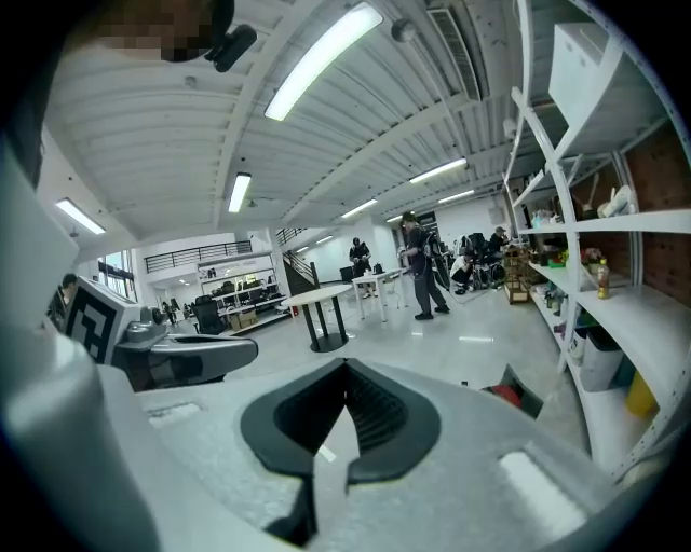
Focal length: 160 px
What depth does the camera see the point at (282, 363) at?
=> 1.844 m.
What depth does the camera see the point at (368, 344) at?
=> 1.949 m.
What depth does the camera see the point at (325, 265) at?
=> 5.058 m.
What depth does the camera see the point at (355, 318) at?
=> 3.003 m.
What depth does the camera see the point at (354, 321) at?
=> 2.849 m.
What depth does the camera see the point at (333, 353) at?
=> 1.914 m.
